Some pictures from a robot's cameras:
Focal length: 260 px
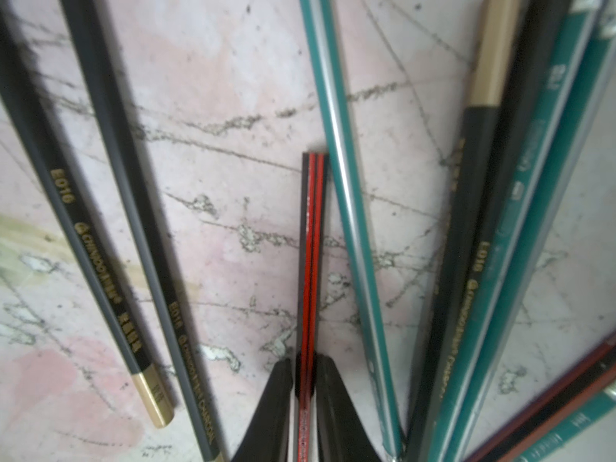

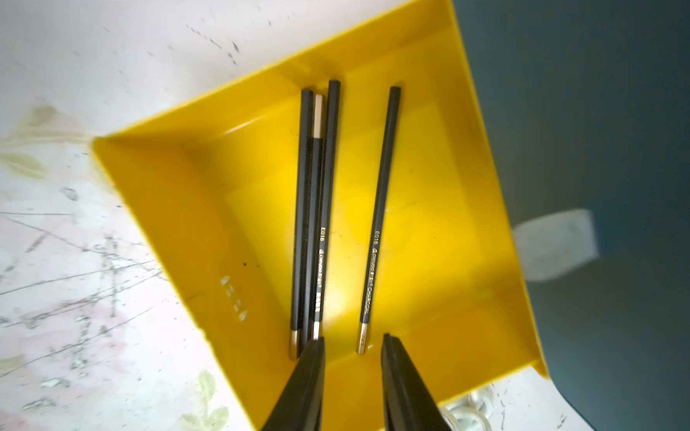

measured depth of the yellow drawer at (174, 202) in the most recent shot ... 14 centimeters.
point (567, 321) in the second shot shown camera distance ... 10 centimeters.
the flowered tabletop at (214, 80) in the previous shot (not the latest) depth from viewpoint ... 7 centimeters.
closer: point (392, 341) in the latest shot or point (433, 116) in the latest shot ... Point (392, 341) in the latest shot.
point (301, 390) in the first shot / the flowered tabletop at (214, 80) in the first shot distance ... 10 centimeters.
